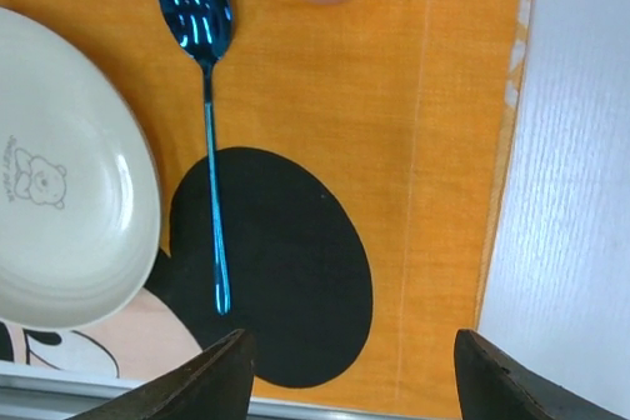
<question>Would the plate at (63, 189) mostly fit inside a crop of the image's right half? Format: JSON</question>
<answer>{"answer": "no"}</answer>
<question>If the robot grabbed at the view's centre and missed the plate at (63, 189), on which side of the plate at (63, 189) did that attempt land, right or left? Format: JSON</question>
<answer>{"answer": "right"}</answer>
